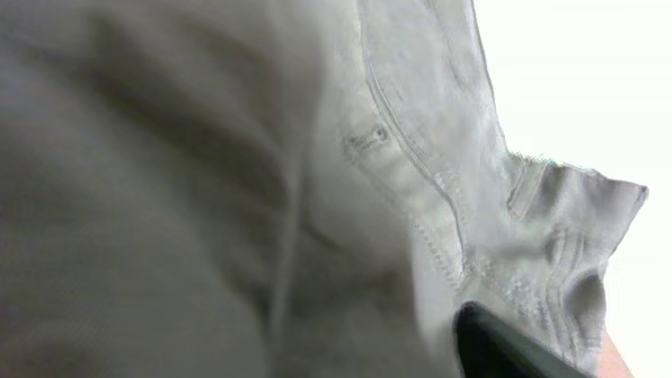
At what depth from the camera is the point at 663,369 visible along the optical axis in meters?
0.325

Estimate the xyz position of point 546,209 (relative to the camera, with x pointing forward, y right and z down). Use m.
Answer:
(0.207, 0.120, 0.012)

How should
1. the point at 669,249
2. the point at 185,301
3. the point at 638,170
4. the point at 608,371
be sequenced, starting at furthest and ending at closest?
the point at 608,371, the point at 669,249, the point at 638,170, the point at 185,301

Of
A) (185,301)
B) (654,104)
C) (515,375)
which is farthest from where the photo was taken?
(654,104)

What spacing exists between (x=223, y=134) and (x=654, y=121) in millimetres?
236

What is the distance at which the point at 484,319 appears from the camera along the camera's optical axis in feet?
0.291

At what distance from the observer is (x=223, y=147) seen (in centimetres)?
11.7

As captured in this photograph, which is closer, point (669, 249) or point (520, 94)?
point (520, 94)

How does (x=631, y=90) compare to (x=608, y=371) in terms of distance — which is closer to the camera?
(x=631, y=90)

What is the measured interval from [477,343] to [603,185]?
16.9cm

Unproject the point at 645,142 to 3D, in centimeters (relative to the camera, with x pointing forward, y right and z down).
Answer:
(21.5, 18.4, -2.7)

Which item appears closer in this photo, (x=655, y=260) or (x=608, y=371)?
(x=655, y=260)

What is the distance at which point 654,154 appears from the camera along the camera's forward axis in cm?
21.7

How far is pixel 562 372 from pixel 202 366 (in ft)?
0.264

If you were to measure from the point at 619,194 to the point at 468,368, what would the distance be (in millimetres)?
167

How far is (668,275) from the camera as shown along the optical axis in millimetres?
263

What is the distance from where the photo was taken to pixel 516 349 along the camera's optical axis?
0.239ft

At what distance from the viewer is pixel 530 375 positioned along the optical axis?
6.7 centimetres

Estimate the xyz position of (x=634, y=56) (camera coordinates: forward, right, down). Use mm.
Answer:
(194, 159, -70)

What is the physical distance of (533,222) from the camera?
20.2cm

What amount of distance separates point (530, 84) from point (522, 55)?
0.060 ft

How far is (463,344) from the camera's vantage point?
0.098m
